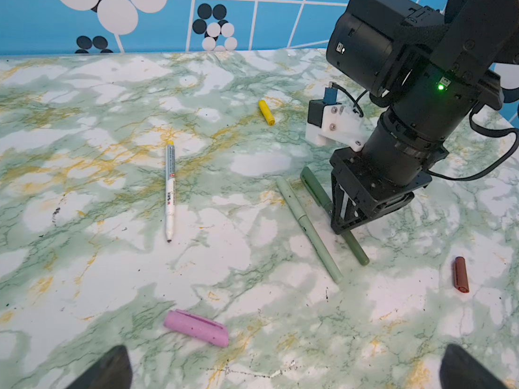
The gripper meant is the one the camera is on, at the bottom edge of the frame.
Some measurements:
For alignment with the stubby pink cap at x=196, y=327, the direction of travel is left.
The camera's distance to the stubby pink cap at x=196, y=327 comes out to 0.27 meters.
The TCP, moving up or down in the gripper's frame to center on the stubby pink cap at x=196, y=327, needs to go 0.14 meters down.
